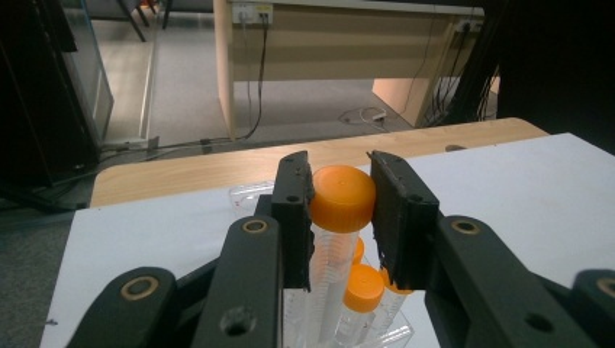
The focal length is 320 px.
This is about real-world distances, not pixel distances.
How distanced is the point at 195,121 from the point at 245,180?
1.553 meters

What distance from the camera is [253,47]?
139.9cm

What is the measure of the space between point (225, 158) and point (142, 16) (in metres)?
3.656

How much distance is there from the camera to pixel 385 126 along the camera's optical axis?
1.948 metres

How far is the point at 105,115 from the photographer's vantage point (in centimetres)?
159.2

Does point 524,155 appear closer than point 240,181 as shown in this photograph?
No

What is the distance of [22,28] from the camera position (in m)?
0.956

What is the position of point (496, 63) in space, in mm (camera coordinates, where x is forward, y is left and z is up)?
(1425, -865, 507)

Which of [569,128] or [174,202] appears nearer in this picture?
[174,202]

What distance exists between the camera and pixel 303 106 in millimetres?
2079

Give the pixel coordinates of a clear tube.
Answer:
(341, 199)

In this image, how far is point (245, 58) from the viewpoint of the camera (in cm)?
143.3

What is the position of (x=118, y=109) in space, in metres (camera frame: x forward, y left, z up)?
(1.853, 1.118, 0.384)

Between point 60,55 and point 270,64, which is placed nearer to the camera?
point 60,55

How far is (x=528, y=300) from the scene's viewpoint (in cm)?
5.1

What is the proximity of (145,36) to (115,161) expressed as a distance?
2130 millimetres

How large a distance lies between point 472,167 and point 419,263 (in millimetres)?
442

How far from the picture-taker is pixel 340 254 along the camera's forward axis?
0.357 feet
